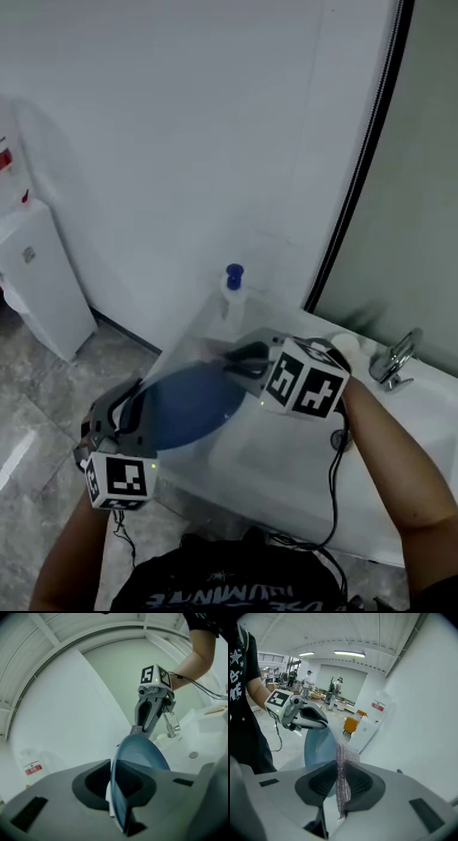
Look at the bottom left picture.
The scrubber at <137, 730> appears at a camera distance of 18 cm.
Comparing how far the spot at <148, 716> and the spot at <79, 708> are from the camera, the nearer is the spot at <148, 716>.
Looking at the spot at <103, 737> and the spot at <115, 683>, the camera sits closer to the spot at <103, 737>.
Comparing the spot at <148, 671> and the spot at <108, 674>, the smaller distance from the camera belongs to the spot at <148, 671>.
The scrubber at <137, 730> lies at a distance from the spot at <148, 671> of about 18 cm.
The distance from the camera to the spot at <113, 683> is 71 cm.
